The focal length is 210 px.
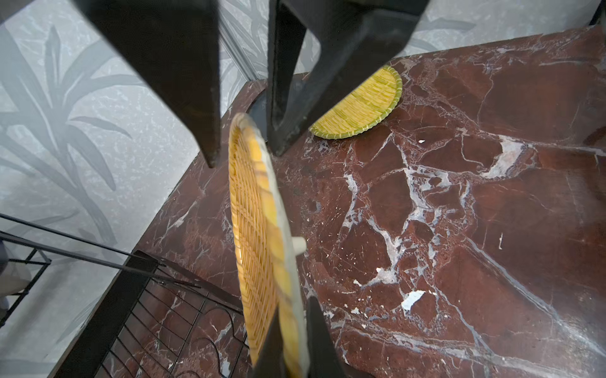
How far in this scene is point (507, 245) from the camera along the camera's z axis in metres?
0.215

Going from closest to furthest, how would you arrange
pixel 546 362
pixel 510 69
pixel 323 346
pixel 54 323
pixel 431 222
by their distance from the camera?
pixel 323 346 → pixel 546 362 → pixel 431 222 → pixel 510 69 → pixel 54 323

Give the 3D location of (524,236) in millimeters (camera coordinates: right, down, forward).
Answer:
(224, 46, 213)

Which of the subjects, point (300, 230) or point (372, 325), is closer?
point (372, 325)

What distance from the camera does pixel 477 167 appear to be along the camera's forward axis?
26.3 cm

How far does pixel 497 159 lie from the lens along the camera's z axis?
257mm

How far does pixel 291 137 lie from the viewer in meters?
0.100

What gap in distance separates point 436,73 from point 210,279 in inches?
19.78

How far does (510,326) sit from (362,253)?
0.140 metres

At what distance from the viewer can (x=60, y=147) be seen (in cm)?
40.4

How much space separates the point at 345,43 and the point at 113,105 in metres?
0.590

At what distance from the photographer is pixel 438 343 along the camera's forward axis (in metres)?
0.201

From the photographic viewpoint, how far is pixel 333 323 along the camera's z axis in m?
0.246

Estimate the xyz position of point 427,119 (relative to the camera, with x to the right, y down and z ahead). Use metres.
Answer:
(0.194, -0.099, 0.326)

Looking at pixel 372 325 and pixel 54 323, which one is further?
pixel 54 323

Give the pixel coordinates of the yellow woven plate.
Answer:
[255,213]

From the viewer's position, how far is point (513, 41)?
0.329 metres

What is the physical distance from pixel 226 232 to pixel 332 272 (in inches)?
8.35
